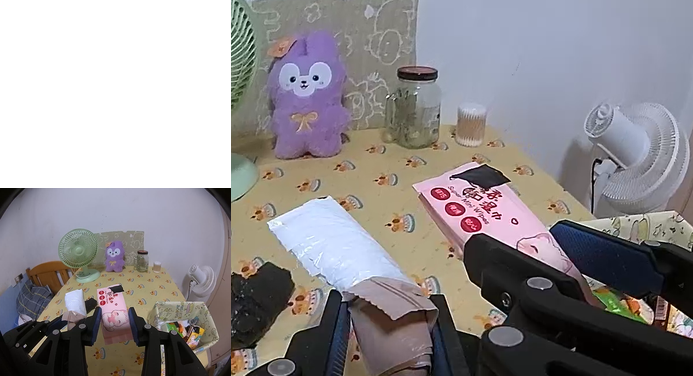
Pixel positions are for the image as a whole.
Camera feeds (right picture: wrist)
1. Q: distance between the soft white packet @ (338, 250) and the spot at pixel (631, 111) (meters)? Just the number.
0.925
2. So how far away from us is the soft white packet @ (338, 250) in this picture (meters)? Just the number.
0.110
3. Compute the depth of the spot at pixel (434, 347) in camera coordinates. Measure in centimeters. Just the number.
9.2
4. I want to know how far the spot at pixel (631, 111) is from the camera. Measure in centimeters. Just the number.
85.6
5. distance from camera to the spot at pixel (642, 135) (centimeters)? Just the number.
78.1
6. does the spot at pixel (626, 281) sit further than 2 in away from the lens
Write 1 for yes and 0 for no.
1
